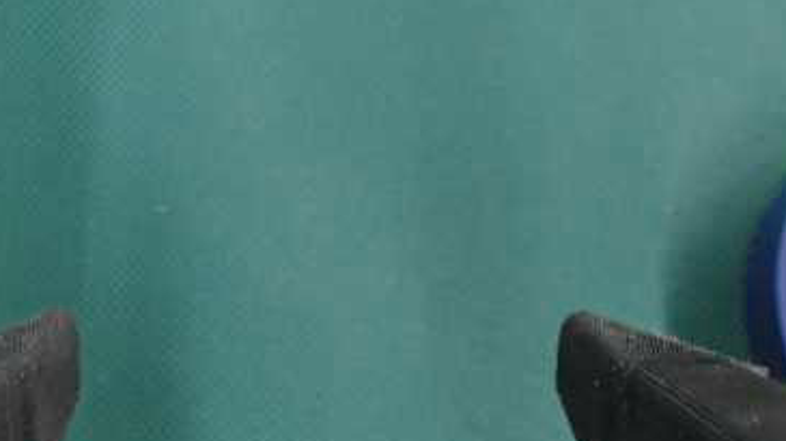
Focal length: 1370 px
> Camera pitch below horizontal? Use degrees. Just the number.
75
